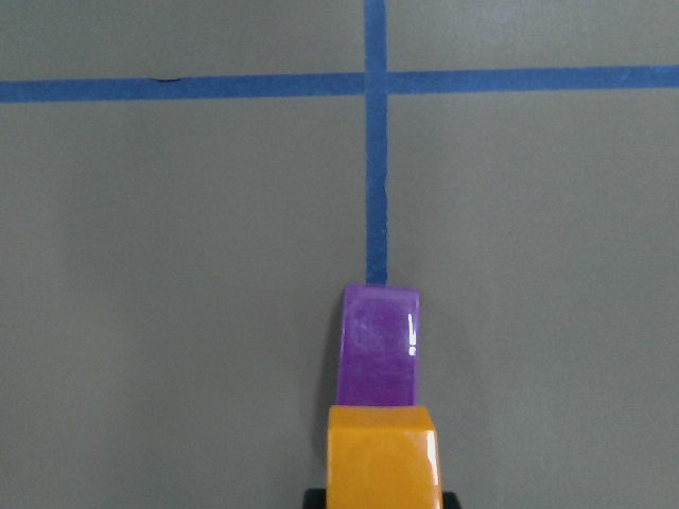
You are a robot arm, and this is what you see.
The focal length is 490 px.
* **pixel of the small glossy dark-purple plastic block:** (x=380, y=345)
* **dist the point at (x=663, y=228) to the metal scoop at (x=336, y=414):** no metal scoop visible
